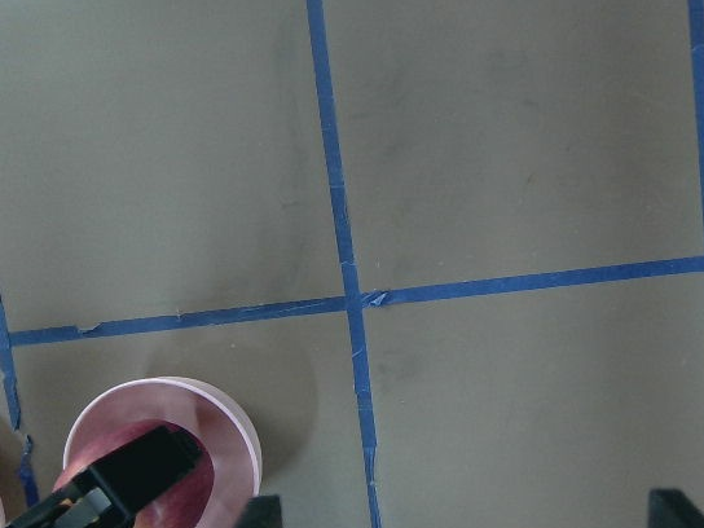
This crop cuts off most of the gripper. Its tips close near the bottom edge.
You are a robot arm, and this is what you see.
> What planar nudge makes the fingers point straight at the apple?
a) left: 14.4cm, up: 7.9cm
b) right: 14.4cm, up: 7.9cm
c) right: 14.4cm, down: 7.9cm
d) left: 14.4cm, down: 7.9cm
d) left: 14.4cm, down: 7.9cm
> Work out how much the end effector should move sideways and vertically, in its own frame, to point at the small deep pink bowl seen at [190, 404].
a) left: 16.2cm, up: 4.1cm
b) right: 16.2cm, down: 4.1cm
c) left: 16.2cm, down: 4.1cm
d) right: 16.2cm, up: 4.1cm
c) left: 16.2cm, down: 4.1cm
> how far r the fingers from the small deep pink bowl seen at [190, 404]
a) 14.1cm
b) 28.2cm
b) 28.2cm
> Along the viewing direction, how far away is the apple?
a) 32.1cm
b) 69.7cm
a) 32.1cm
